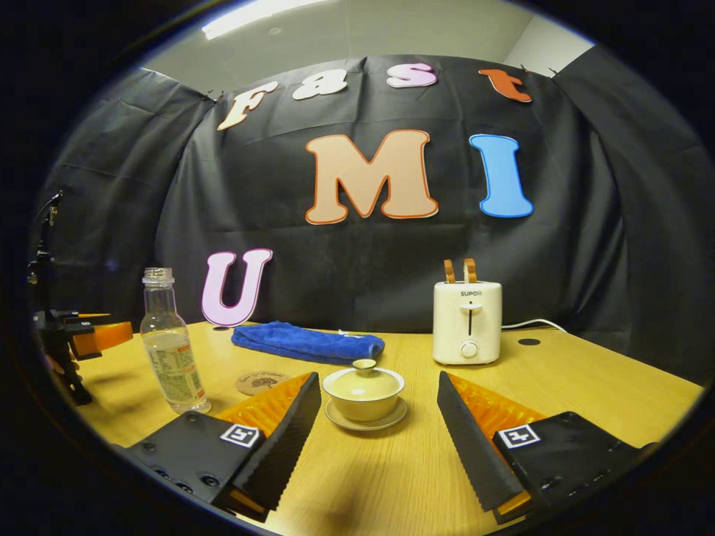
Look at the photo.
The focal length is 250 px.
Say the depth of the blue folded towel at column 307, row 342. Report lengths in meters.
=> Roughly 0.471 m
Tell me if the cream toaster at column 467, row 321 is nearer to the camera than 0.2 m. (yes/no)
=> No
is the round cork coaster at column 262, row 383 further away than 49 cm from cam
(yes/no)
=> No
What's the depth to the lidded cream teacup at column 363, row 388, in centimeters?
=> Roughly 21.2 cm
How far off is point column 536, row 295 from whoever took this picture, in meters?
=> Roughly 0.521 m
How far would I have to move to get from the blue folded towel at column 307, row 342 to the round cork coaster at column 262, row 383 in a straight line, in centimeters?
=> Roughly 16.4 cm
